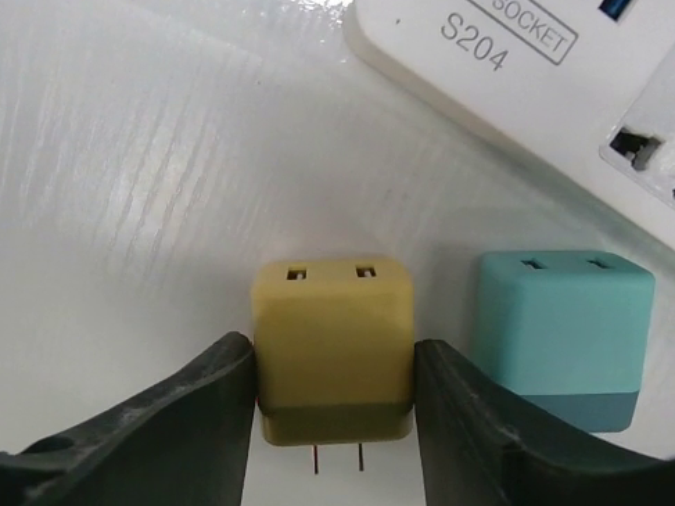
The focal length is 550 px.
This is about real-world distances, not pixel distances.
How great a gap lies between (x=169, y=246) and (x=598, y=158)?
0.359 ft

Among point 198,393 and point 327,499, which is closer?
point 198,393

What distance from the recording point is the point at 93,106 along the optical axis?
0.459ft

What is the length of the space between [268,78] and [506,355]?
3.64 inches

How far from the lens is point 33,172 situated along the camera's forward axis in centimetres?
14.4

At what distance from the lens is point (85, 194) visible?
0.146 m

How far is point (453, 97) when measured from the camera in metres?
0.113

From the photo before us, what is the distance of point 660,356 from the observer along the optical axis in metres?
0.166

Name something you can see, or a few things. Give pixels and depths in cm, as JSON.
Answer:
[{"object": "white USB socket block", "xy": [596, 50], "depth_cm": 11.1}, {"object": "yellow plug", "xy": [331, 347], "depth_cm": 13.1}, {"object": "teal plug", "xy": [566, 337], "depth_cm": 13.6}]

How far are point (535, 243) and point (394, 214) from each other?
42mm

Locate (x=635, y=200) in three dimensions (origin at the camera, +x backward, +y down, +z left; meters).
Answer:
(-0.120, -0.012, -0.066)

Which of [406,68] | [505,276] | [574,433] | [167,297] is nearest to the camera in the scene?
[574,433]

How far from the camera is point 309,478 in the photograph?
0.575 feet

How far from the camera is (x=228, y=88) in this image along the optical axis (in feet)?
0.458

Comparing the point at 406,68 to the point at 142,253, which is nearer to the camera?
the point at 406,68

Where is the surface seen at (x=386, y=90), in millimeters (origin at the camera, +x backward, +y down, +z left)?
(-141, -41, -12)

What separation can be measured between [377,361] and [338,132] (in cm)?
6.0

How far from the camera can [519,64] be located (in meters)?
0.111
